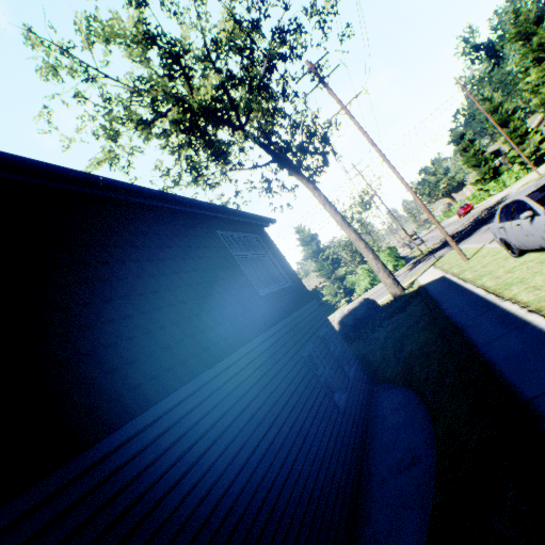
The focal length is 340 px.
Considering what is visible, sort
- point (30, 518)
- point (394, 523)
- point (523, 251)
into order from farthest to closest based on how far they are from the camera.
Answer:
point (523, 251) > point (394, 523) > point (30, 518)

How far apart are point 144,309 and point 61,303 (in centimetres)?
117

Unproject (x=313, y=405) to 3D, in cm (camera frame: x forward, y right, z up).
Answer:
(718, 85, -280)

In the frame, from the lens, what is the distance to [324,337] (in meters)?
11.1

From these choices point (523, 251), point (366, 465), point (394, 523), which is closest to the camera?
point (394, 523)

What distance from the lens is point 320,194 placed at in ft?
65.9

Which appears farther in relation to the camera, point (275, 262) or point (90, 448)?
point (275, 262)

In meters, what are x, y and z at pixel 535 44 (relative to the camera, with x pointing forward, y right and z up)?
(26.83, 21.01, 18.22)

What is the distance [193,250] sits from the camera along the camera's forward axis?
7215 millimetres

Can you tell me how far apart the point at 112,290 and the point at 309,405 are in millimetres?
4561

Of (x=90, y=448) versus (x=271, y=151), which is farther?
(x=271, y=151)

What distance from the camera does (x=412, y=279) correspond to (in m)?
21.0

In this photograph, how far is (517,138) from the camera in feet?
143

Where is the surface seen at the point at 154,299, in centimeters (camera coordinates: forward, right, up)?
(522, -180, -41)

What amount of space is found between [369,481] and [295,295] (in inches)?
215

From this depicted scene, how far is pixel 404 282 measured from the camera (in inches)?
886

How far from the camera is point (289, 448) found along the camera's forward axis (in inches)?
221

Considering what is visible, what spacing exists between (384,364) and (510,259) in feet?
16.3

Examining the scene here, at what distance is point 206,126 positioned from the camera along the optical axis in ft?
63.9

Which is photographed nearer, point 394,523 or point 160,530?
point 160,530

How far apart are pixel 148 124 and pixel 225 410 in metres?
18.4

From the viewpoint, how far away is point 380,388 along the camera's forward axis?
10.8 meters

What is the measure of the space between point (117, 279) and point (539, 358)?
230 inches
